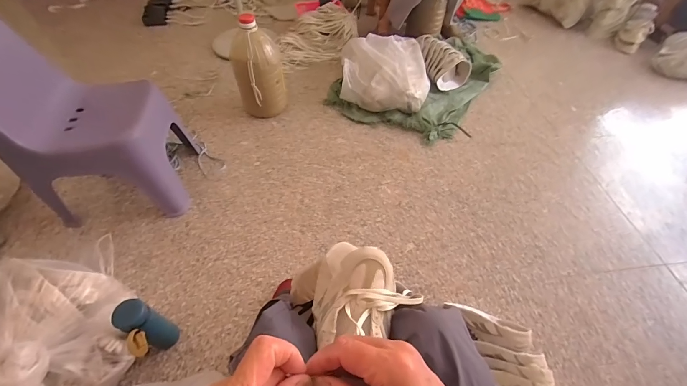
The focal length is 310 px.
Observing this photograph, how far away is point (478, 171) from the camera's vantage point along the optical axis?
4.010 ft

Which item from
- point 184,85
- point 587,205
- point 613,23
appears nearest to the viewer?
point 587,205

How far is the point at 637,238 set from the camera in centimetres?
103.9

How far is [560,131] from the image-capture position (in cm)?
141.2

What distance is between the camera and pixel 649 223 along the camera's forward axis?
3.599 ft

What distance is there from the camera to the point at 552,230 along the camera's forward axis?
1065 millimetres

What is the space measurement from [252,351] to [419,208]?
95.1 cm

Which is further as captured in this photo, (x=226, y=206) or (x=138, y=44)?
(x=138, y=44)

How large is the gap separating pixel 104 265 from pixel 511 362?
43.53 inches

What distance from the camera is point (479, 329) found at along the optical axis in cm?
77.6

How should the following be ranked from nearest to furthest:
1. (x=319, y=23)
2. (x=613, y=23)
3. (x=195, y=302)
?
1. (x=195, y=302)
2. (x=319, y=23)
3. (x=613, y=23)

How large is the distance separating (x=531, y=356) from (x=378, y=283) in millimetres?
483

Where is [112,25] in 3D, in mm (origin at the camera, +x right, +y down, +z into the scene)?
(-1354, -982, 1798)

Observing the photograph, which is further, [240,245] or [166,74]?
[166,74]

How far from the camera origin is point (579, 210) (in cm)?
111.5

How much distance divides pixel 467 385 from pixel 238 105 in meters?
1.387

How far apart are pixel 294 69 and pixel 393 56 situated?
1.692 feet

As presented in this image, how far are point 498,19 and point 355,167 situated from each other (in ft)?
5.782

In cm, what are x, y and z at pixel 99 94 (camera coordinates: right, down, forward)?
(-75.1, -30.3, 94.5)

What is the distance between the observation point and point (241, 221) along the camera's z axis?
1.042 metres

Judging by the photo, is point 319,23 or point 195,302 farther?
point 319,23

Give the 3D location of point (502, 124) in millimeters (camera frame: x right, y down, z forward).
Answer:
(730, -314, 1410)

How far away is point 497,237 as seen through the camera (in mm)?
1034
